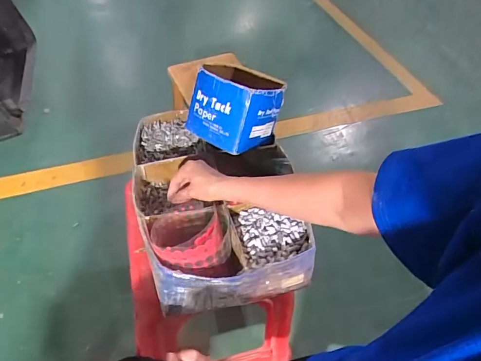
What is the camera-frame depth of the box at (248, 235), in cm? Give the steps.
Edge pixels: (185, 111), (185, 314)
True size parallel to the image plane ≈ 36.3 cm
Apparent size = 314 - 111 = 203 px
Focal length ≈ 390 px
Depth = focal length × true size / apparent size = 390 × 36.3 / 203 = 69.7 cm
